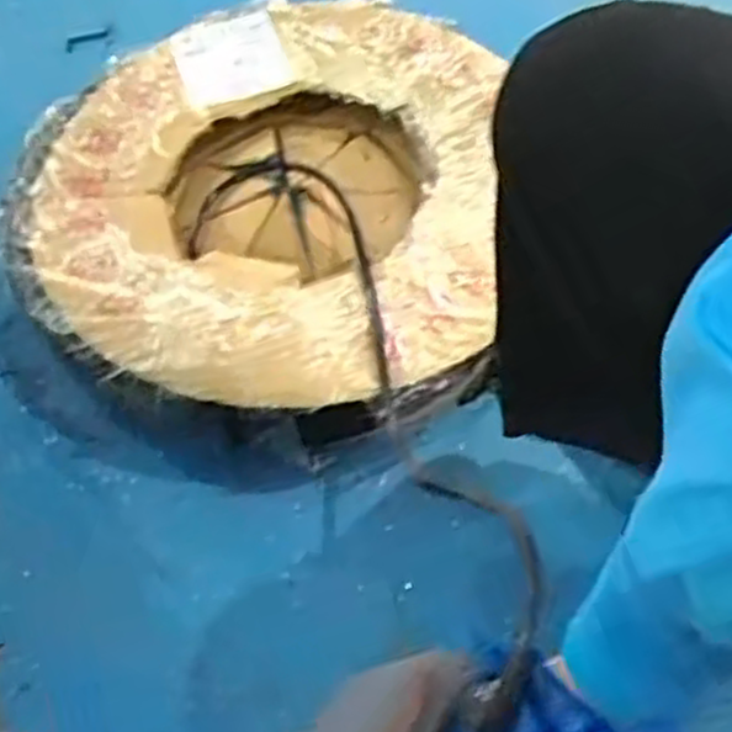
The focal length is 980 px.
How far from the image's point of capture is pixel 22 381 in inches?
32.88

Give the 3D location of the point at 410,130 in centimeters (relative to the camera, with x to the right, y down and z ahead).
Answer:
(4.2, -21.9, 90.0)

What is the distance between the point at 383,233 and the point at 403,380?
20.3cm

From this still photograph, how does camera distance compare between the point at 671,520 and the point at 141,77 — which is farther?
the point at 141,77

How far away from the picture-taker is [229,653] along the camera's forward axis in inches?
28.16

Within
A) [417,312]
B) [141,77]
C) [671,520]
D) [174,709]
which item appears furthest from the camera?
[141,77]

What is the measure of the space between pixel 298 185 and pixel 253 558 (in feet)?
1.12

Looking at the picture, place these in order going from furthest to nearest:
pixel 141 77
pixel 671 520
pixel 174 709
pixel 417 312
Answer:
pixel 141 77
pixel 417 312
pixel 174 709
pixel 671 520

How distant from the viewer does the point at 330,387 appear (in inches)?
28.97

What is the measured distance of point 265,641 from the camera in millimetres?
721

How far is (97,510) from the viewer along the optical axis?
77.7 centimetres

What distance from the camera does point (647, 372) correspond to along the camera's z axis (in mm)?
666

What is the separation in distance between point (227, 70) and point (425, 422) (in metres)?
0.41

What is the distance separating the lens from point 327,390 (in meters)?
0.73

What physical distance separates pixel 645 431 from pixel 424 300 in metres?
0.20

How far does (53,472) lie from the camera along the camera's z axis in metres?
0.79

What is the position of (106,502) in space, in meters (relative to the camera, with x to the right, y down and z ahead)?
(-0.205, 0.107, 0.782)

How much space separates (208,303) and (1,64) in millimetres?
455

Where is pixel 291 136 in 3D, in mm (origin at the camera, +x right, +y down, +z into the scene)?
(-71, -219, 923)

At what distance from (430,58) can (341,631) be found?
1.753 feet

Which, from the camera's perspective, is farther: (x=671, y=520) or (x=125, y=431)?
(x=125, y=431)

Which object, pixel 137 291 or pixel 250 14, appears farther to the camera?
pixel 250 14

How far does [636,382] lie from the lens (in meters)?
0.67
